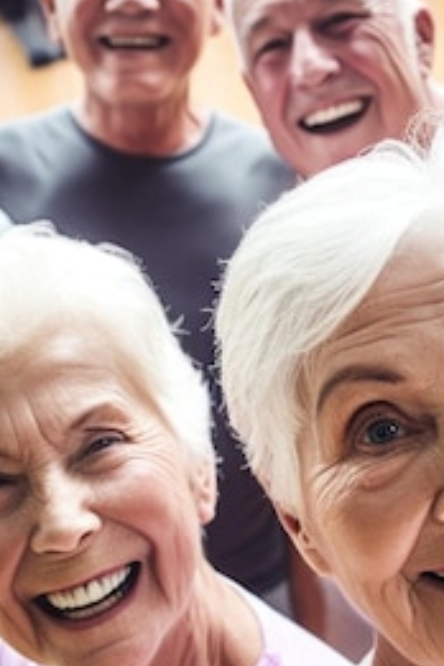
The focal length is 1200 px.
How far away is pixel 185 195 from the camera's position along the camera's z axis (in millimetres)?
2133

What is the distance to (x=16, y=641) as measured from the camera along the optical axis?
1.27 m

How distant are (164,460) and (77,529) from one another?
0.14 meters

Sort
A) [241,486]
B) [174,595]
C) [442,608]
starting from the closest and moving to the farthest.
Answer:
[442,608]
[174,595]
[241,486]

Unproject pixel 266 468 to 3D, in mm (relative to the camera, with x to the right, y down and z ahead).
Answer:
(39, 117, 1028)

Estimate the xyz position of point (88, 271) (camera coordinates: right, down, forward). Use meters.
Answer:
(-0.15, -0.07, 1.35)

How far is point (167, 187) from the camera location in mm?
2148

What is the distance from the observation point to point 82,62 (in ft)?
7.48

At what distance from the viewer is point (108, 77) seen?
220 centimetres

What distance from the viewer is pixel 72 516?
1.22 metres

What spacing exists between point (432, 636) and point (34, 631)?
516 mm

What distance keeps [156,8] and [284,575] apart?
1014mm

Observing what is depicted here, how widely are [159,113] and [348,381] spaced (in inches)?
54.8

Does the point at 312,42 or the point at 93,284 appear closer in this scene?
the point at 93,284

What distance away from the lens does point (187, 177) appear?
2159 millimetres

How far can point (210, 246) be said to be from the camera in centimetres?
206

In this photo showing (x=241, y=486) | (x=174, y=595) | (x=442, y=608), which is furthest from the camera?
(x=241, y=486)

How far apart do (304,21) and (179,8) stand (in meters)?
0.33

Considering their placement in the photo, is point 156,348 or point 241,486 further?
point 241,486

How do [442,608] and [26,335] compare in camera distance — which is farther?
[26,335]

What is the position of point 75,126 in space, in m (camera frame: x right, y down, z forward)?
(-0.27, -0.38, 2.30)

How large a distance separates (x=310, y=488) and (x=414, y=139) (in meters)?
0.36

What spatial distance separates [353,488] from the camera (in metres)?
0.90
